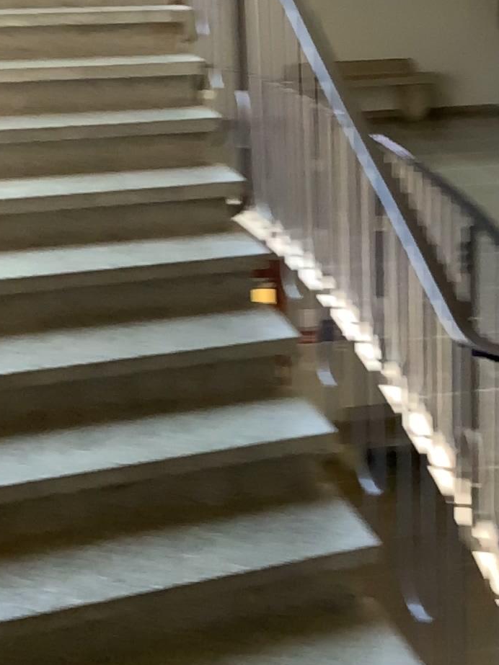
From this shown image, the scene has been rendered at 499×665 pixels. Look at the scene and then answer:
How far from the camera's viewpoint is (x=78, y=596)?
8.03ft

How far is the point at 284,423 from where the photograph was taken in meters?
2.89

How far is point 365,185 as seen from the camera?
2555 millimetres

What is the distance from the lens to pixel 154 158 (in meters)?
3.64

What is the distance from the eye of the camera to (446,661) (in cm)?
235

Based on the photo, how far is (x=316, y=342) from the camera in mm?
3078

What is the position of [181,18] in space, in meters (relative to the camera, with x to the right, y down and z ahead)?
(-0.24, -1.09, 3.99)

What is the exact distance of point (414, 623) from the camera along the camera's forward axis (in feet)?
8.24

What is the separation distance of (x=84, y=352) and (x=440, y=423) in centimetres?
113

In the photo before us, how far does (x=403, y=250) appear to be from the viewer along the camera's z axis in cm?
244

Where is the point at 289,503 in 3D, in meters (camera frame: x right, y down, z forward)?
(0.10, 0.41, 2.76)

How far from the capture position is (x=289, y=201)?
3.20 m

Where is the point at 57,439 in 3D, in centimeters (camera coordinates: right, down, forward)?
(-47, 26, 287)
